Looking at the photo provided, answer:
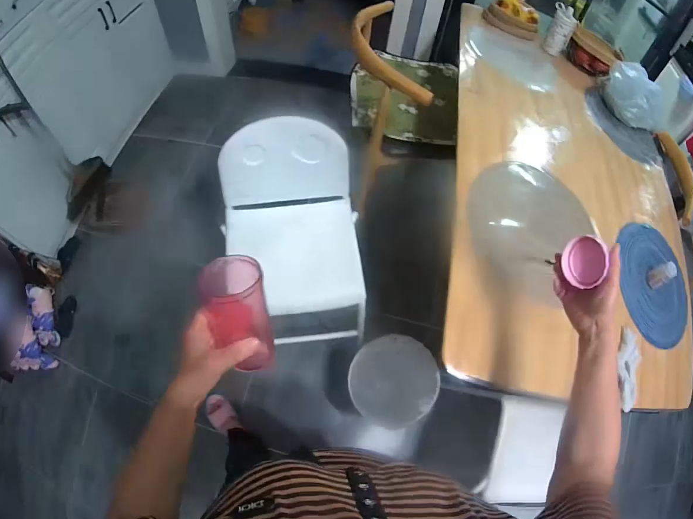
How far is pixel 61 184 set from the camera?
1.04 m

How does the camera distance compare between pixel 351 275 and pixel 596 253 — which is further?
pixel 351 275

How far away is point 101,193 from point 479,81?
4.991 ft

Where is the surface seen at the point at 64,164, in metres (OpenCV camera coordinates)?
(-1.030, -0.369, 1.013)

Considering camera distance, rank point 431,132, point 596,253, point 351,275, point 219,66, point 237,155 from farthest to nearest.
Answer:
point 219,66
point 431,132
point 351,275
point 237,155
point 596,253

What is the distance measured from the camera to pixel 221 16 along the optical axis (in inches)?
56.60

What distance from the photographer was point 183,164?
150.0 centimetres

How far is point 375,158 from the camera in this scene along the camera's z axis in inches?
43.77

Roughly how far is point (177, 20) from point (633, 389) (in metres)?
2.17

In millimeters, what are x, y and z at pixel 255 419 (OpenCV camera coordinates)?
(-304, 545, 1127)

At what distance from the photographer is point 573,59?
3.126 feet

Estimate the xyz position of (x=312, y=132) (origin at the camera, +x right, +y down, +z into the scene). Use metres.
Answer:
(-0.071, -0.276, 0.758)

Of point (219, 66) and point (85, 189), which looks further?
point (219, 66)

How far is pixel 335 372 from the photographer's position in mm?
1189

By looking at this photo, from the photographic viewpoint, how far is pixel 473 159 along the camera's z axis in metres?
0.75

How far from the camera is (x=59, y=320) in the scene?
115.1cm

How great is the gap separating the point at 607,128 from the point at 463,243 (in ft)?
2.53

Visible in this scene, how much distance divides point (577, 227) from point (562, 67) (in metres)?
0.67

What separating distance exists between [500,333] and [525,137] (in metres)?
0.51

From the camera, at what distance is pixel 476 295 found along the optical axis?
631 millimetres

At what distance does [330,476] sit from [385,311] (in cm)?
89.0

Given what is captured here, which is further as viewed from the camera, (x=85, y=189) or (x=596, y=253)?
(x=85, y=189)

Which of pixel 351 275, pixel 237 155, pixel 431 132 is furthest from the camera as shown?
pixel 431 132
